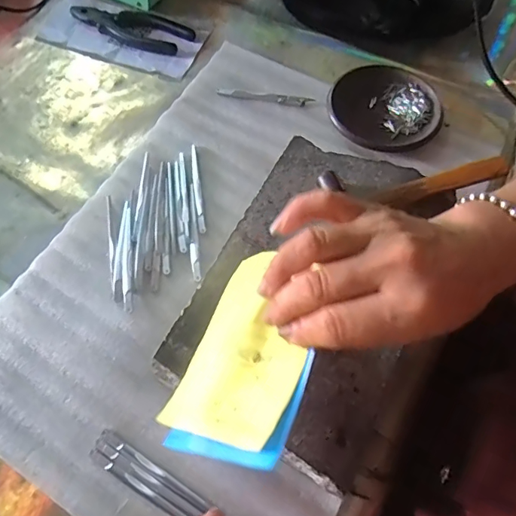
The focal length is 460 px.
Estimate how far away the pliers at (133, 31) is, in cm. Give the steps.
Edges: (69, 10), (194, 42)
Real span parallel to the image plane ≈ 16.0 cm
Span in the image = √((194 - 69)² + (42 - 10)²) = 129 px
Distance from the camera = focal length × real span / span in the image = 460 × 16.0 / 129 = 57.1 cm
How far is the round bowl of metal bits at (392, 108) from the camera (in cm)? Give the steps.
Edges: (327, 108), (443, 109)
Real span parallel to the image plane ≈ 12.0 cm
Span in the image = √((443 - 327)² + (109 - 108)²) = 116 px
Distance from the camera = focal length × real span / span in the image = 460 × 12.0 / 116 = 47.6 cm
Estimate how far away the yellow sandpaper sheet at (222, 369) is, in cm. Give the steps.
Edges: (275, 251), (180, 431)
Real span parallel to the image plane ≈ 12.6 cm
Span in the image = √((275 - 180)² + (431 - 251)²) = 204 px
Distance from the camera = focal length × real span / span in the image = 460 × 12.6 / 204 = 28.4 cm
